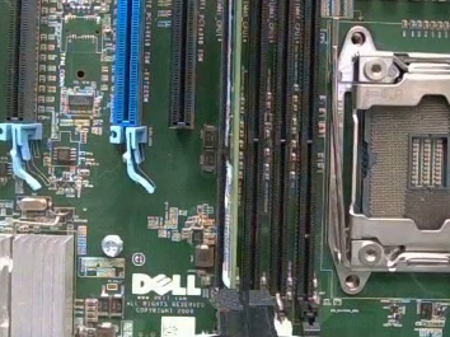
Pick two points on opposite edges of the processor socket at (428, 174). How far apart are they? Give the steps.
Physical span ≈ 8.2 cm
Opposite edges: (428, 270), (430, 54)
Apparent span = √((430 - 428)² + (270 - 54)²) = 216 px
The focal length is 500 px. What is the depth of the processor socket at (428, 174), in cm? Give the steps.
Depth = focal length × physical span / apparent span = 500 × 8.2 / 216 = 19.0 cm
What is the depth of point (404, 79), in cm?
18.7
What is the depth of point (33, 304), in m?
0.182
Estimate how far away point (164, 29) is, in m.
0.194
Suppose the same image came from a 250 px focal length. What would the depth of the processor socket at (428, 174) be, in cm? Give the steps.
Depth = focal length × physical span / apparent span = 250 × 8.2 / 216 = 9.5 cm
